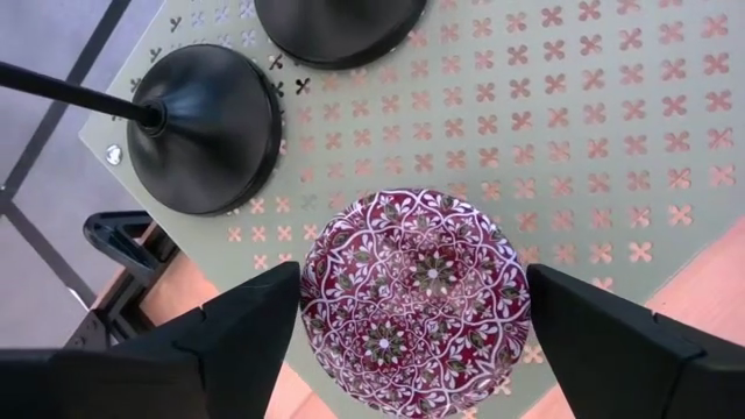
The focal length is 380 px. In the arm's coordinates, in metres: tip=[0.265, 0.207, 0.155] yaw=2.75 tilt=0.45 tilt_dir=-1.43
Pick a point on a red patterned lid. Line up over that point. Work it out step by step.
Red patterned lid: pixel (414, 300)
Where the gripper would land: (410, 279)
Gap right in the picture ≈ 0.003 m
Gap up in the picture ≈ -0.003 m
Picture right, in the arm's axes = (cos(yaw), sin(yaw)) = (cos(2.75), sin(2.75)) = (-0.924, 0.382)
Picture up, in the arm's axes = (-sin(yaw), cos(yaw)) = (-0.382, -0.924)
Move = gap right × picture right + gap up × picture up = 0.003 × (-0.924, 0.382) + (-0.003) × (-0.382, -0.924) = (-0.002, 0.004) m
Target = tip + move = (0.265, 0.207) + (-0.002, 0.004) = (0.263, 0.211) m
Length of the move = √((-0.002)² + 0.004²) = 0.004 m
Lined up to begin with (within 0.02 m)? 0.004 < 0.02, so yes
